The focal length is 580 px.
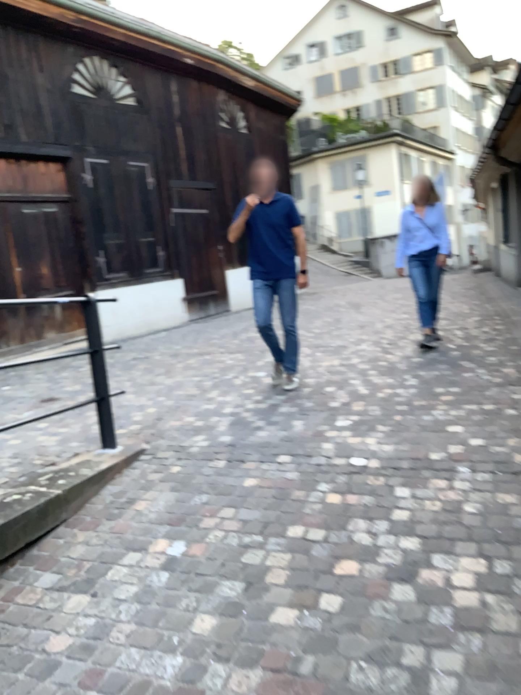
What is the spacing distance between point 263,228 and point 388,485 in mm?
2482

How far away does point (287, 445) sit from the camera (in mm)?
3559

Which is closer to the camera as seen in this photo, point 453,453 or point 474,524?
point 474,524

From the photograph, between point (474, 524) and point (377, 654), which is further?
point (474, 524)

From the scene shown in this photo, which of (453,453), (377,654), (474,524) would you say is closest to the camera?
(377,654)

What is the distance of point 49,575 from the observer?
248cm

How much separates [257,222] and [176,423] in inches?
67.3

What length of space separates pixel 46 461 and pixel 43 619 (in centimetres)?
150

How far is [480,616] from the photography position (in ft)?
6.26

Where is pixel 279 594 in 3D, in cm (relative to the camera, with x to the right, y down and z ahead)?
(7, 94, 215)

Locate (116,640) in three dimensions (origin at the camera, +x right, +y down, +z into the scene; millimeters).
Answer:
(-491, 1036, 2014)

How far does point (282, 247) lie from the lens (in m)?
4.62

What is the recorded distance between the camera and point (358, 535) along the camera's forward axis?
247 centimetres

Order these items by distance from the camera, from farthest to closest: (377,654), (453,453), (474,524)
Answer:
(453,453) > (474,524) > (377,654)

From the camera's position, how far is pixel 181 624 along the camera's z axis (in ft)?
6.76

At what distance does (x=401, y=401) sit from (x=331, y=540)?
6.10 ft

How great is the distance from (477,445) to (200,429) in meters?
1.78

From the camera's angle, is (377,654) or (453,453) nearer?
(377,654)

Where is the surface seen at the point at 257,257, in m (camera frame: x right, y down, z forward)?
(-0.01, -0.66, 4.71)

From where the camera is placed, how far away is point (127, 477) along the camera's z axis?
3.34 metres

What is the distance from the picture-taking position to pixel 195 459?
3488 mm

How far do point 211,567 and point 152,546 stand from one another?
37cm

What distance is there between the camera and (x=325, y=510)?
2.71m
